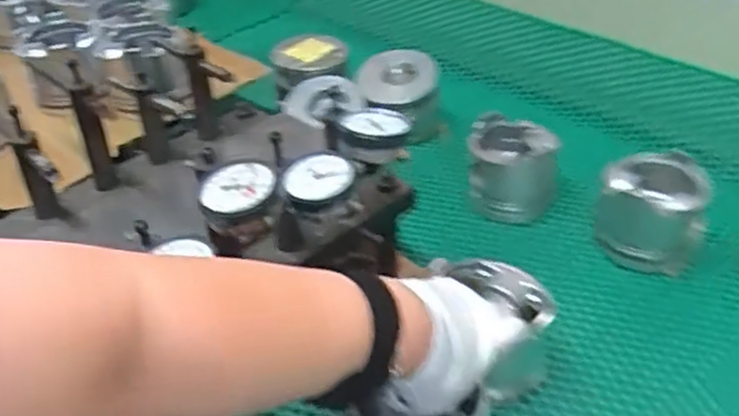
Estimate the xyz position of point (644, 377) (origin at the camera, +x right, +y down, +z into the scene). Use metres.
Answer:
(0.237, 0.145, 0.636)

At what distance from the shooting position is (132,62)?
77.3cm

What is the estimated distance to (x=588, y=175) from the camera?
0.955 meters

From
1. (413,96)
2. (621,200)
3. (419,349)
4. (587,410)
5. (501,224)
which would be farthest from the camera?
(413,96)

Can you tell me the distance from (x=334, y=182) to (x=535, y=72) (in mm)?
589

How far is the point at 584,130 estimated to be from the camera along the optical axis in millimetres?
969

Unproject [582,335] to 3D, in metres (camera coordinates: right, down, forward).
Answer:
(0.194, 0.116, 0.668)

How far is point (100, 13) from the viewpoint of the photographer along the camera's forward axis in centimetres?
85.7

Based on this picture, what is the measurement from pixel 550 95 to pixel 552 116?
0.103 ft

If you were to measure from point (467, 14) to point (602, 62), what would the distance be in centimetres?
23.1

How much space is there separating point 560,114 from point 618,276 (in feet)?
1.021

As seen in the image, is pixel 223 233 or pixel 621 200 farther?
pixel 621 200

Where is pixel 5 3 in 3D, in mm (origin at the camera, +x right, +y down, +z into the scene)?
(-493, -277, 912)

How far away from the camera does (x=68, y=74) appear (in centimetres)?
62.0

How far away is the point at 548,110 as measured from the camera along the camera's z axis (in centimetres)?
99.5

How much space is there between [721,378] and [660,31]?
2.901 ft

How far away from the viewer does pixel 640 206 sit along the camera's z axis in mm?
714

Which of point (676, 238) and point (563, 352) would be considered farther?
point (676, 238)

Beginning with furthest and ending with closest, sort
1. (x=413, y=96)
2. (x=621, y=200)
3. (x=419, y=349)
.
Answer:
(x=413, y=96)
(x=621, y=200)
(x=419, y=349)

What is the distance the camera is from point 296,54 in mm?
963

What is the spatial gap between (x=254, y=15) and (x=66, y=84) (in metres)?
0.665

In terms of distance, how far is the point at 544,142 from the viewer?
810 mm
